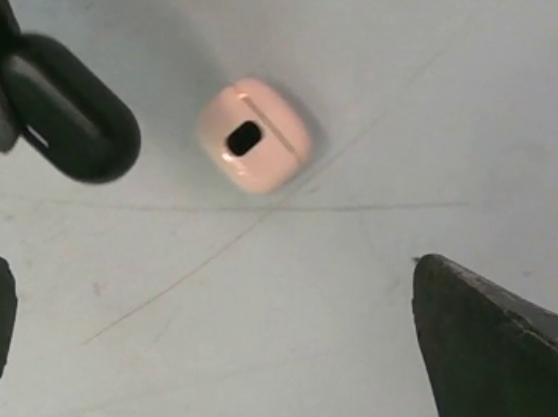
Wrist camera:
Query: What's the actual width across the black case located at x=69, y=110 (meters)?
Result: 0.035 m
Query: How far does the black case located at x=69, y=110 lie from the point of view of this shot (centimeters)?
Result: 24.3 cm
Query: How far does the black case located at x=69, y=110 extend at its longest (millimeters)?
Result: 61 mm
